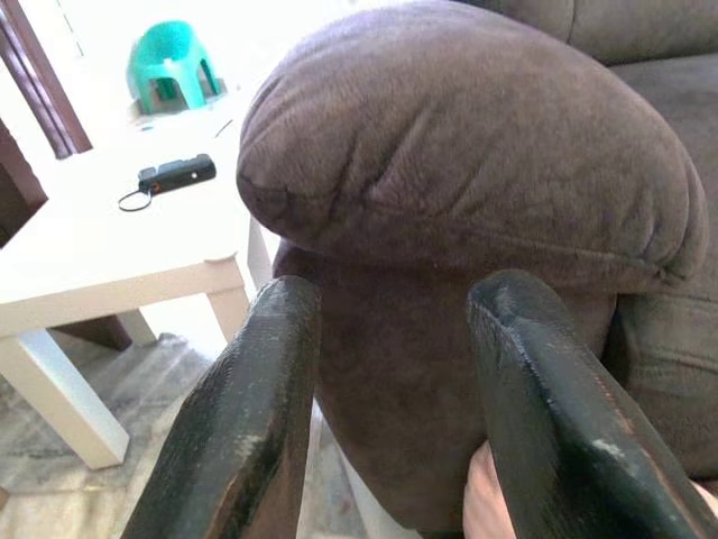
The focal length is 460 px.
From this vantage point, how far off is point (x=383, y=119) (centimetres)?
19.1 cm.
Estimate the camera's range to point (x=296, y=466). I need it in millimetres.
68 mm.
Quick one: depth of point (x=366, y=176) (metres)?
0.195 m.
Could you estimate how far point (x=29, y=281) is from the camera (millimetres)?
521 mm.
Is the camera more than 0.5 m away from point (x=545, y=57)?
Nope.
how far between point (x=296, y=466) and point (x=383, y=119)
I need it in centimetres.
15.4 cm.
